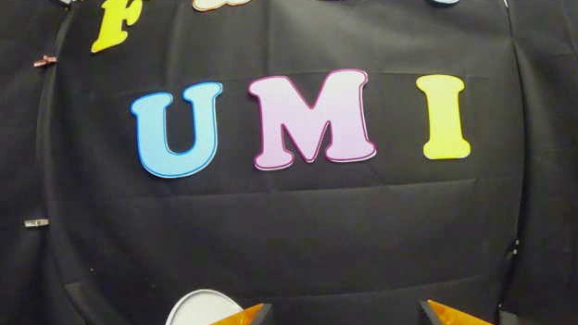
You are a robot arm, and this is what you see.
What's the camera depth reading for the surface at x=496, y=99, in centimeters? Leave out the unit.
83.4
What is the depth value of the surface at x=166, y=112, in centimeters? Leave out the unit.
97.5
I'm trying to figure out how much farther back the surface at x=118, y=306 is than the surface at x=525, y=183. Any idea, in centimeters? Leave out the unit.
14.3
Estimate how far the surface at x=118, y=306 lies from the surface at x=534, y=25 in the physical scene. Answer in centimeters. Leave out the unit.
208.0
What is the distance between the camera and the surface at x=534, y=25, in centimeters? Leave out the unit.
67.3
